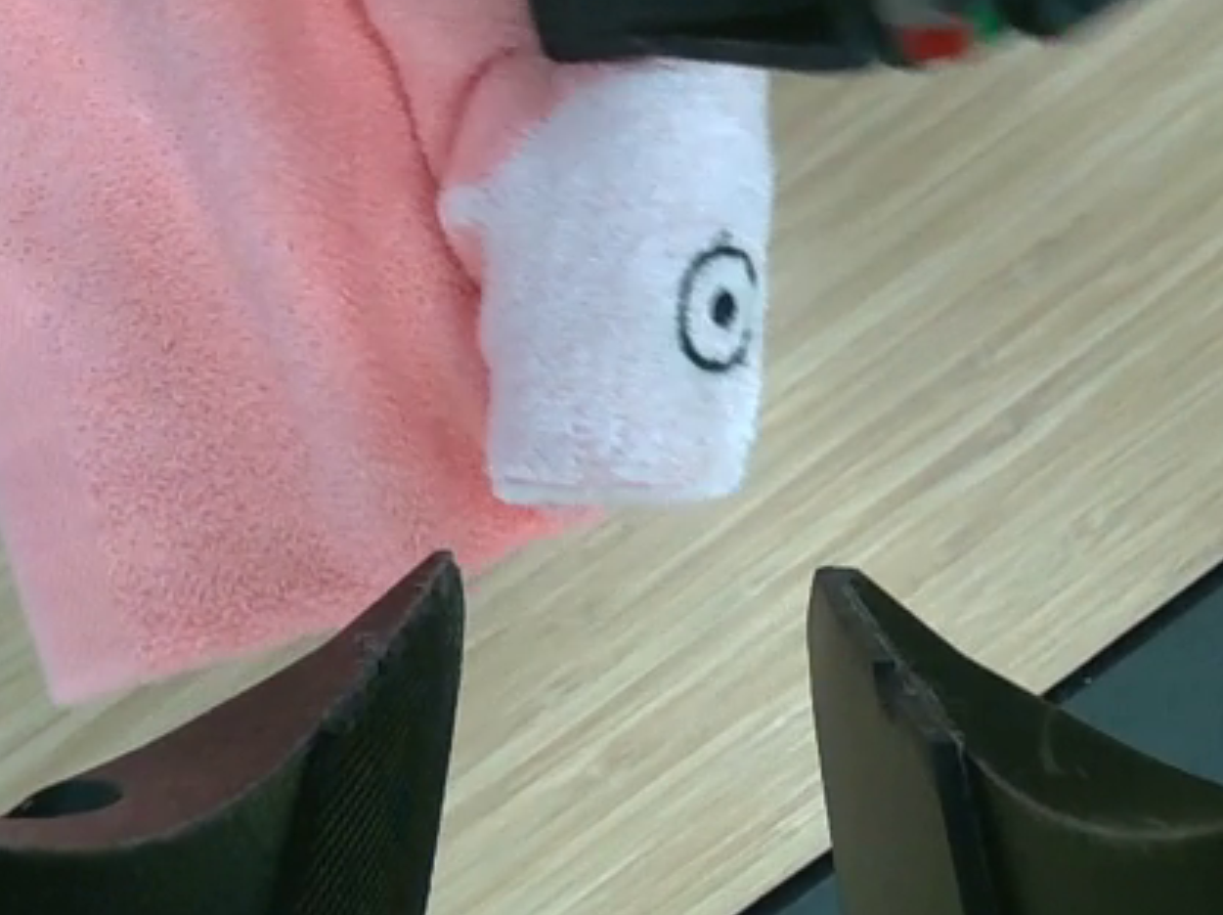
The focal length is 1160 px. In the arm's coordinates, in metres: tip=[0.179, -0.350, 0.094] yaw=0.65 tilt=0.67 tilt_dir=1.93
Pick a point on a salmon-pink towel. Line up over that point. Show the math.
Salmon-pink towel: at (321, 291)
Going straight down, the gripper lands at: (591, 507)
Gap right in the image ≈ -0.042 m
Gap up in the image ≈ 0.032 m
Image right, in the arm's axes = (cos(yaw), sin(yaw)) = (cos(0.65), sin(0.65)) = (0.796, 0.605)
Image up, in the arm's axes = (-sin(yaw), cos(yaw)) = (-0.605, 0.796)
Move = gap right · image right + gap up · image up = -0.042 · (0.796, 0.605) + 0.032 · (-0.605, 0.796) = (-0.053, 0.000) m
New position = tip + move = (0.179, -0.350) + (-0.053, 0.000) = (0.126, -0.350) m
Length of the move = √((-0.053)² + 0.000²) = 0.053 m
Already lined up (within 0.02 m)? 0.053 ≥ 0.02, so no
